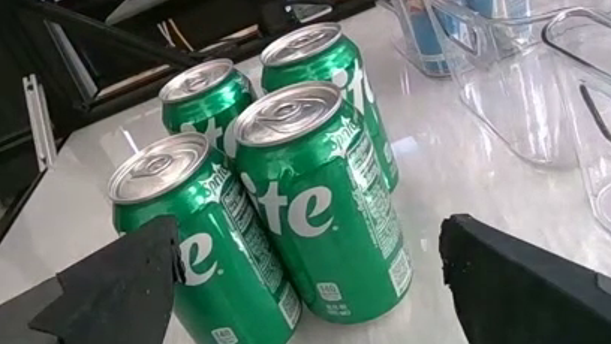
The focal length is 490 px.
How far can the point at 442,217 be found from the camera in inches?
12.70

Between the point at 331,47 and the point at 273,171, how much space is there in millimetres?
112

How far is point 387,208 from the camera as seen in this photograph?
0.248m

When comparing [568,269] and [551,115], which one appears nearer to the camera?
[568,269]

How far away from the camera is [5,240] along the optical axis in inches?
20.42

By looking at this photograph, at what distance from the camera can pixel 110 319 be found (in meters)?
0.070

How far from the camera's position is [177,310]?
0.794 ft

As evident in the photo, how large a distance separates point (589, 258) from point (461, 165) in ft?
0.370

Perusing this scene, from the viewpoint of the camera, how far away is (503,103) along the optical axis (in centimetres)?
34.6

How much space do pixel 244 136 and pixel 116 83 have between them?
77.0 centimetres

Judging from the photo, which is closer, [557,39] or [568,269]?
[568,269]

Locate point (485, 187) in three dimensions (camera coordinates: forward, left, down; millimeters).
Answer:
(332, -118, 10)

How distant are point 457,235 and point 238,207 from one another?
0.143 meters

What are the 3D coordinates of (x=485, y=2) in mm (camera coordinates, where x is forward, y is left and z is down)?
(434, -157, -149)

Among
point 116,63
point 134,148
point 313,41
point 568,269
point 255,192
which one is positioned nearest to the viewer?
point 568,269

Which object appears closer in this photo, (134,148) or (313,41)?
(313,41)

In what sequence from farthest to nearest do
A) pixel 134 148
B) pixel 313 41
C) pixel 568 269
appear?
pixel 134 148, pixel 313 41, pixel 568 269

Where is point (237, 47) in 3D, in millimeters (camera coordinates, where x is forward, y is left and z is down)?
(745, 107, -195)

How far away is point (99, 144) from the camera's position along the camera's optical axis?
67.2cm

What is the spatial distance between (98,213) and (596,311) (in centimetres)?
49.9

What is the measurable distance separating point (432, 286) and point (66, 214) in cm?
41.0

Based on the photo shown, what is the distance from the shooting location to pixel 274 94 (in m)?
0.245

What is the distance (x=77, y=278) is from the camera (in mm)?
72
